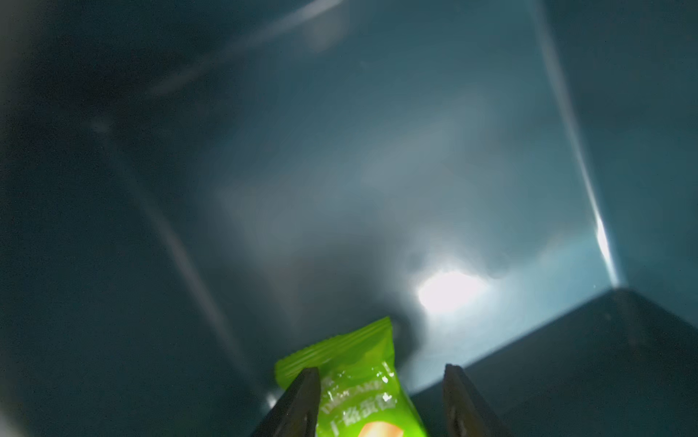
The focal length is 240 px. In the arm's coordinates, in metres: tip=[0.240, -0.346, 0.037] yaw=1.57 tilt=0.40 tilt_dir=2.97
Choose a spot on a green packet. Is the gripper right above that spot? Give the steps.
Green packet: at (364, 417)
Going straight down, the gripper lands at: (354, 328)
Error right in the image ≈ 0.004 m
Error up in the image ≈ -0.036 m
Image right, in the arm's axes = (cos(yaw), sin(yaw)) = (cos(1.57), sin(1.57)) = (0.001, 1.000)
Image up, in the arm's axes = (-sin(yaw), cos(yaw)) = (-1.000, 0.001)
Move = error right × image right + error up × image up = 0.004 × (0.001, 1.000) + (-0.036) × (-1.000, 0.001) = (0.036, 0.004) m
New position = tip + move = (0.240, -0.346) + (0.036, 0.004) = (0.276, -0.342) m
Length of the move = √(0.036² + 0.004²) = 0.036 m
Lined up (within 0.02 m)? 0.036 ≥ 0.02, so no
